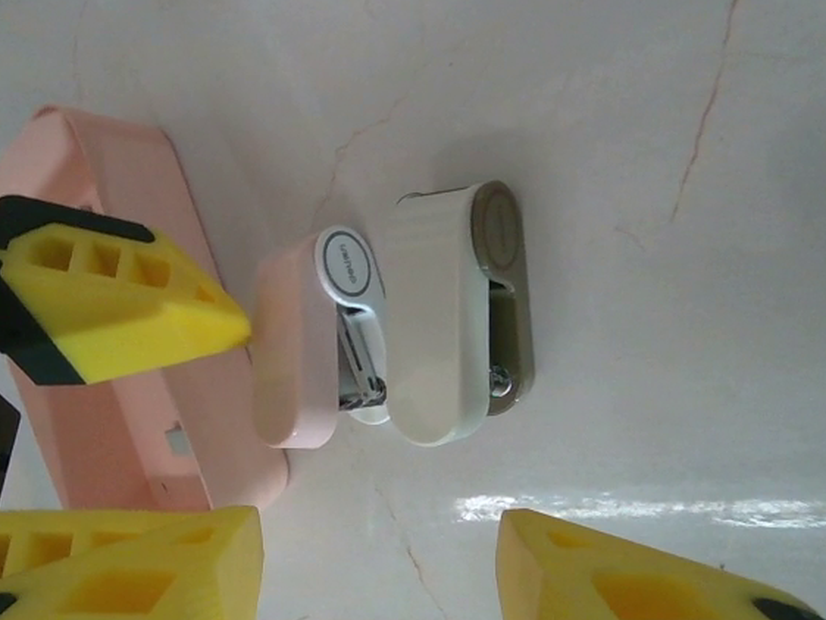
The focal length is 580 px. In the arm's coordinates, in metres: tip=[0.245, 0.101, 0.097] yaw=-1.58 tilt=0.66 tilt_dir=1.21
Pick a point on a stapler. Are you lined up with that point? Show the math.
Stapler: pixel (457, 335)
Spot straight below the gripper: (561, 386)
Offset right in the image ≈ -0.014 m
Offset up in the image ≈ 0.020 m
Image right, in the arm's axes = (cos(yaw), sin(yaw)) = (cos(-1.58), sin(-1.58)) = (-0.009, -1.000)
Image up, in the arm's axes = (-sin(yaw), cos(yaw)) = (1.000, -0.009)
Move = offset right × image right + offset up × image up = -0.014 × (-0.009, -1.000) + 0.020 × (1.000, -0.009) = (0.020, 0.014) m
Target = tip + move = (0.245, 0.101) + (0.020, 0.014) = (0.265, 0.115) m
Distance to move = √(0.020² + 0.014²) = 0.024 m
Lined up (within 0.02 m)? 0.024 ≥ 0.02, so no
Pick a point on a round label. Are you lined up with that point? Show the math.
Round label: pixel (347, 260)
Spot straight below the gripper: (561, 386)
Offset right in the image ≈ -0.067 m
Offset up in the image ≈ 0.030 m
Image right, in the arm's axes = (cos(yaw), sin(yaw)) = (cos(-1.58), sin(-1.58)) = (-0.009, -1.000)
Image up, in the arm's axes = (-sin(yaw), cos(yaw)) = (1.000, -0.009)
Move = offset right × image right + offset up × image up = -0.067 × (-0.009, -1.000) + 0.030 × (1.000, -0.009) = (0.031, 0.067) m
Target = tip + move = (0.245, 0.101) + (0.031, 0.067) = (0.276, 0.168) m
Distance to move = √(0.031² + 0.067²) = 0.074 m
Lined up (within 0.02 m)? 0.074 ≥ 0.02, so no
